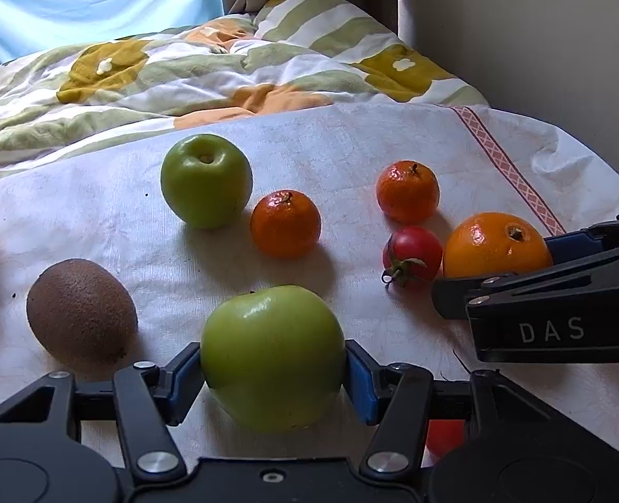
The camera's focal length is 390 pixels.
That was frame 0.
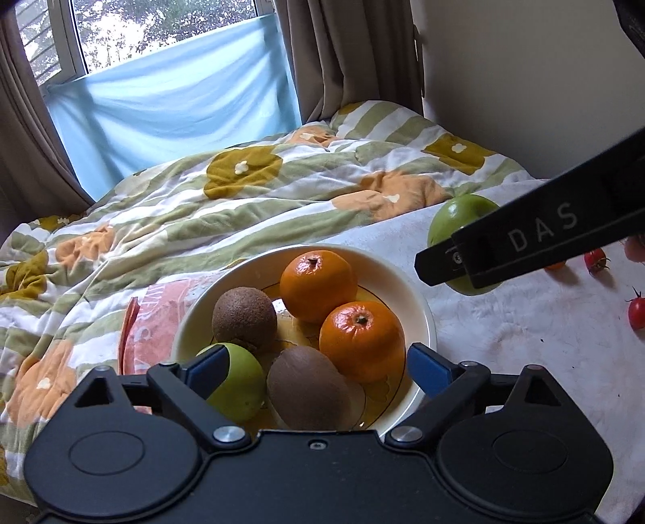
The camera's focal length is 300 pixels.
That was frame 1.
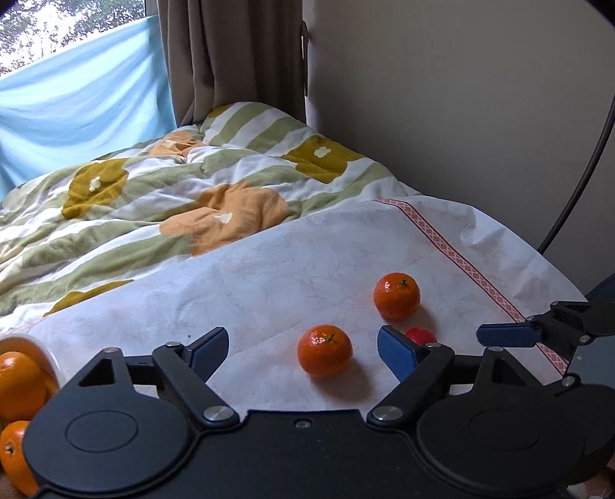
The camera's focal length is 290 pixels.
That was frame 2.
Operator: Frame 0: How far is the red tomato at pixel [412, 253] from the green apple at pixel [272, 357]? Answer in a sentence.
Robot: They're about 4.0 inches apart.
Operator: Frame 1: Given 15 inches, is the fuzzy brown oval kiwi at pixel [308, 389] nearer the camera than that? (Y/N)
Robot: Y
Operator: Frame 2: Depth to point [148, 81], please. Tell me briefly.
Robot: Maybe 38.7 inches.
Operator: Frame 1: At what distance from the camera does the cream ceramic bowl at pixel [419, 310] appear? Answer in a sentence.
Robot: The depth is 8.4 inches.
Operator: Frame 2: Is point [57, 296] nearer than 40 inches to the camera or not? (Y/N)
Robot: Y
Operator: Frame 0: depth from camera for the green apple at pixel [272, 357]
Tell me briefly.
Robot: About 4.6 inches from the camera.
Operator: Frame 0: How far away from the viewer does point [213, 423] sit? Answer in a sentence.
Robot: It's 5.9 inches away.
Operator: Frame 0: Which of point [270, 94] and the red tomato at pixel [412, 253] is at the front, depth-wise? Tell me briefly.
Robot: Closer: the red tomato at pixel [412, 253]
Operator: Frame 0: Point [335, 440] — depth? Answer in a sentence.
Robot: That's 5.8 inches.
